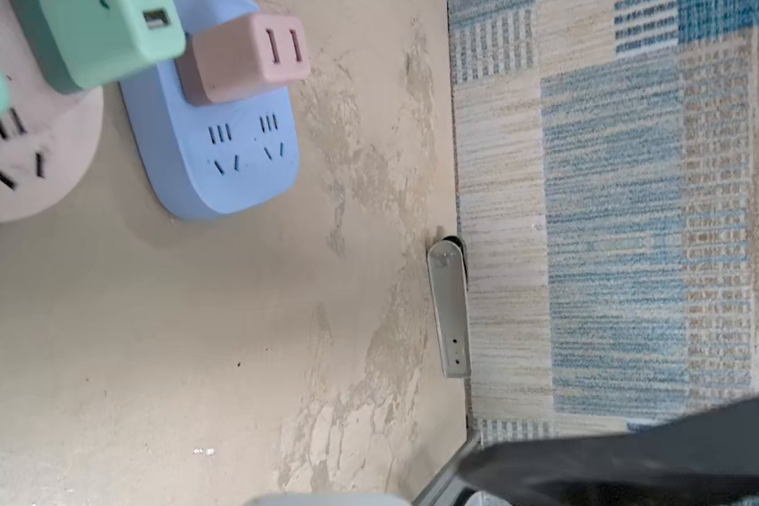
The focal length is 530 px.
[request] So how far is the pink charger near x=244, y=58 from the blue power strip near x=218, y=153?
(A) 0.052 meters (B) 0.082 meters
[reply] (A) 0.052 meters
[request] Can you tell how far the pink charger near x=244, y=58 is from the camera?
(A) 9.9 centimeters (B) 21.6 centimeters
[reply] (B) 21.6 centimeters
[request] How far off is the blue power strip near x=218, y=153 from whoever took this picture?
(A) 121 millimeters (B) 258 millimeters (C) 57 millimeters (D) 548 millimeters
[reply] (B) 258 millimeters
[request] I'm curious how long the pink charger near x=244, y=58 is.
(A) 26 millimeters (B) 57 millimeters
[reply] (B) 57 millimeters
